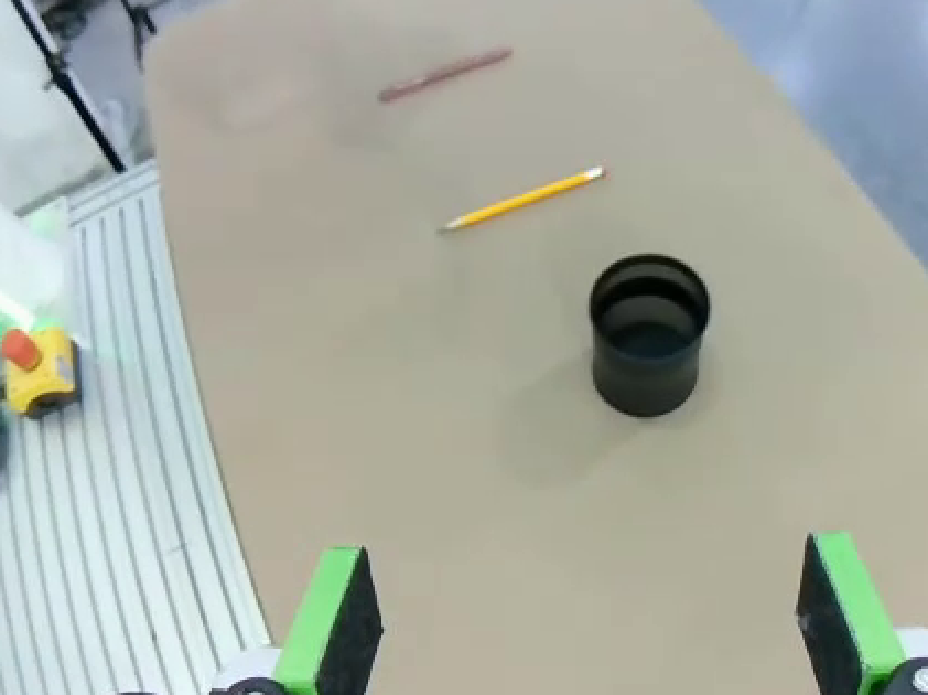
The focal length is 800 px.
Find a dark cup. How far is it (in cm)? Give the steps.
Pixel: (651, 307)
Opposite edges: (649, 254), (649, 415)
Apparent span = 415 - 254 = 161 px
True span ≈ 11.9 cm
Depth = focal length × true span / apparent span = 800 × 11.9 / 161 = 59.1 cm
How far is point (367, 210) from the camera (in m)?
0.707
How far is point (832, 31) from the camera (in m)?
2.121
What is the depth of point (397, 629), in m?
0.533
